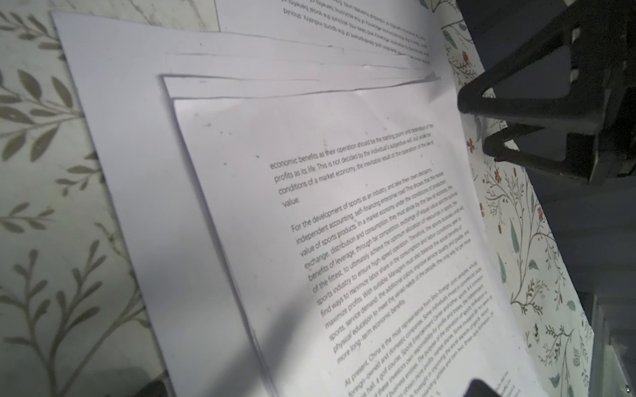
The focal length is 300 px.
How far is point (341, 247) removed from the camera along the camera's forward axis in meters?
0.15

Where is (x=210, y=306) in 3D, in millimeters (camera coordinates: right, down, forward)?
(-39, 37, 107)

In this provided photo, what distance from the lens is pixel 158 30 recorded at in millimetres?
121

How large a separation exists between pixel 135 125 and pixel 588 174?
29.8cm

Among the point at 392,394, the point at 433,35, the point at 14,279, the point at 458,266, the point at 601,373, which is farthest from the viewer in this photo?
the point at 601,373

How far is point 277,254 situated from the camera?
0.13 m

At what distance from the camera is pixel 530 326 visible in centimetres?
27.2

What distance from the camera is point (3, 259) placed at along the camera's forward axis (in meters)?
0.08

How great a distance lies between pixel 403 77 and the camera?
22.0cm

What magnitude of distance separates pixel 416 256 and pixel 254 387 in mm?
120

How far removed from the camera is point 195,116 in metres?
0.12

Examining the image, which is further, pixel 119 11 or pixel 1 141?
pixel 119 11

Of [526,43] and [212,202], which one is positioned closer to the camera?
[212,202]

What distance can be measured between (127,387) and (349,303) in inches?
3.72

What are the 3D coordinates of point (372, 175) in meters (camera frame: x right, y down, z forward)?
(0.031, -0.012, 0.177)

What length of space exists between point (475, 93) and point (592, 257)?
37.3 centimetres

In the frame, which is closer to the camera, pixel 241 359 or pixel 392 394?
pixel 241 359

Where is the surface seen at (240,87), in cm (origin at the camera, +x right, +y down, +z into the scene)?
(-3.4, -4.5, 13.6)

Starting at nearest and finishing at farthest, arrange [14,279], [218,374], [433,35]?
[14,279] < [218,374] < [433,35]

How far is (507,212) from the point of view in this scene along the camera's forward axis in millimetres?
291

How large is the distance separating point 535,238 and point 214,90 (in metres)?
0.35

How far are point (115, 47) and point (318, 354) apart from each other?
136 millimetres

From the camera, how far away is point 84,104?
0.10 m
